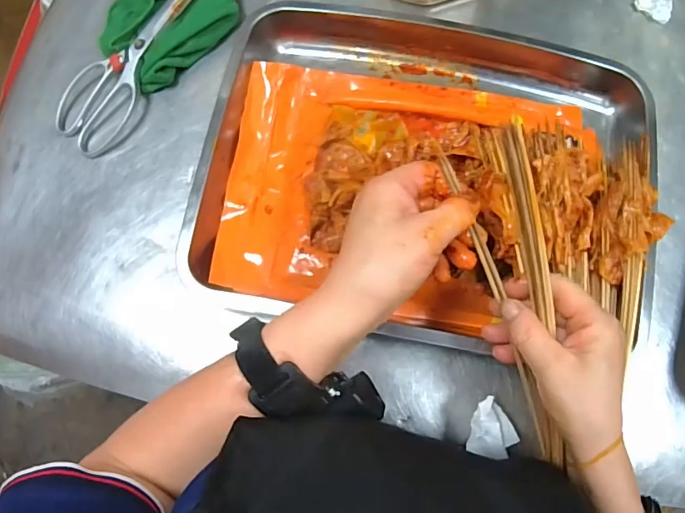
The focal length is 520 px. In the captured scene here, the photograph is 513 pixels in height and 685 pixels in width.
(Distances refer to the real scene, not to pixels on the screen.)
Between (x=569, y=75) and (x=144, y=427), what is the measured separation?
48.7 cm

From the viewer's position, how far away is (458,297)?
404mm

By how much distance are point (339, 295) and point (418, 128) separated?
0.23m

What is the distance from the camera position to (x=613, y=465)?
0.876 feet

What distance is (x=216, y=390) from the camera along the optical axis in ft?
0.93

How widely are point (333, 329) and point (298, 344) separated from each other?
2.2 cm

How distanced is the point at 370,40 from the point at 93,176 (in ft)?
1.00

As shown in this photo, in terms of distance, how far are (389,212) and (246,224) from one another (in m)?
0.18

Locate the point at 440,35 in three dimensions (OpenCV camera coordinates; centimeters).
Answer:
(9.4, -21.6, 45.7)

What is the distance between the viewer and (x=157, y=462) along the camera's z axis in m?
0.27

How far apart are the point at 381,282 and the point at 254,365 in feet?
0.29

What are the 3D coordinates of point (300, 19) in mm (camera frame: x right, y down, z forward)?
(-38, -232, 460)

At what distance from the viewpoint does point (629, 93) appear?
16.83 inches

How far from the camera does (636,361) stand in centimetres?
41.6

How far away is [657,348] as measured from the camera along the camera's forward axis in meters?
0.41

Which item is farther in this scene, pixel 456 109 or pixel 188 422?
pixel 456 109

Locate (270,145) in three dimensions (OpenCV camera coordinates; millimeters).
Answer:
(-64, -102, 457)

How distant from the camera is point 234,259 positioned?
0.42 meters

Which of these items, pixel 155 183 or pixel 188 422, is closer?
pixel 188 422

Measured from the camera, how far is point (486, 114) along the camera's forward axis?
1.466 ft
